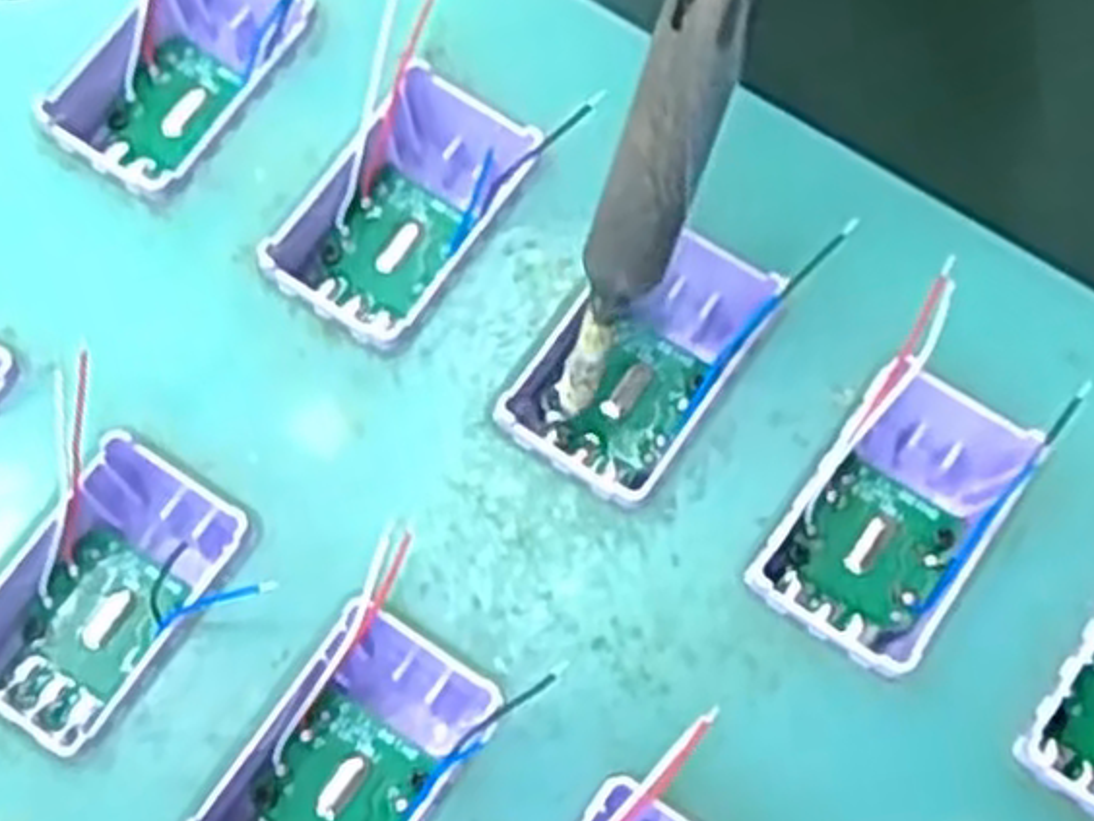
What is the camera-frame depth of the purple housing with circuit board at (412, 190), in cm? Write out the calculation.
Opposite edges: (490, 105), (317, 315)
Real span across the line of sight ≈ 3.2 cm
Span in pixels = √((490 − 317)² + (315 − 105)²) = 272 px
Focal length ≈ 1350 px
Depth = focal length × real span / span in pixels = 1350 × 3.2 / 272 = 15.9 cm
